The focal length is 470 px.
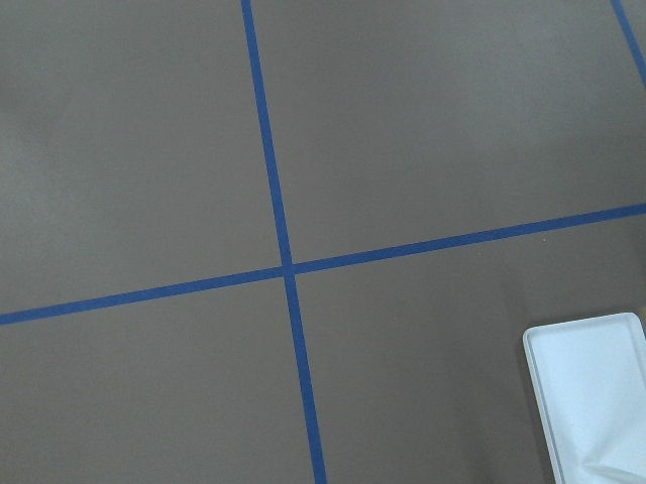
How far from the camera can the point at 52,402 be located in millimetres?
407

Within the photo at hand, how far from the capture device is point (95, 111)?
477 millimetres

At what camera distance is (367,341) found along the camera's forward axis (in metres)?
0.423

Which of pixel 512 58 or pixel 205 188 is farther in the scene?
pixel 512 58

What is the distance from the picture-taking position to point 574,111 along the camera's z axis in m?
0.480

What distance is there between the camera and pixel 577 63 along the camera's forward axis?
494 millimetres

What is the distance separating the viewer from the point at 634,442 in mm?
400

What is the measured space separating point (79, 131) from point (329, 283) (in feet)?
0.968

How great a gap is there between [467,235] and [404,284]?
0.258ft

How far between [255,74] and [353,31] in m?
0.115

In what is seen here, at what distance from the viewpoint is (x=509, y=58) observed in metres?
0.495

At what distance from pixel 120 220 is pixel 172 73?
165 mm

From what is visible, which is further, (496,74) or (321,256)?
(496,74)

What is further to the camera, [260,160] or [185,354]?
[260,160]

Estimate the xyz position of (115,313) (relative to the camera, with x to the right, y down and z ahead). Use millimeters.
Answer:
(-189, 62, 427)

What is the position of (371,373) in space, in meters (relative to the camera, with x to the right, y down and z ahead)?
(0.043, 0.114, 0.416)

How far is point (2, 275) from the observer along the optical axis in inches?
17.12

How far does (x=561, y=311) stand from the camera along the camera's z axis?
1.412ft

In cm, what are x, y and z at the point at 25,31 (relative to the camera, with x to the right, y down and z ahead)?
(-31.9, -22.9, 50.0)

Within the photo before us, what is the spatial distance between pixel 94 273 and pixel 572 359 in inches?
17.38

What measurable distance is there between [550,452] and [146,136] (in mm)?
473
